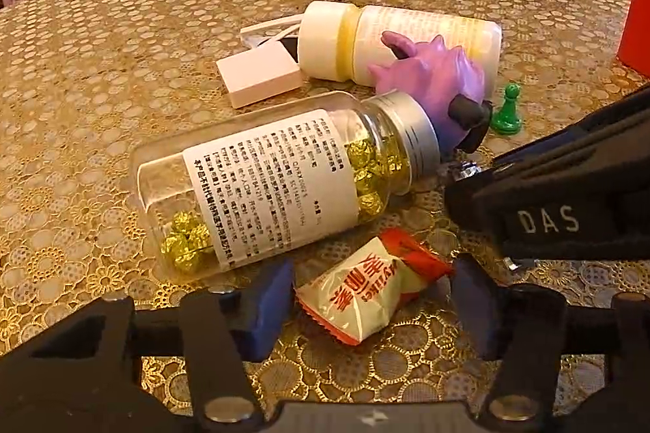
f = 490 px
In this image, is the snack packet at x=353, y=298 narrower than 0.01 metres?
No
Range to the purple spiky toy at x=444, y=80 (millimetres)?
197 millimetres
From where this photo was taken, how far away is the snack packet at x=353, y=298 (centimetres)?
14.8 centimetres
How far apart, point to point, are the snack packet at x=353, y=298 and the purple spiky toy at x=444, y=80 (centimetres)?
9.6 centimetres
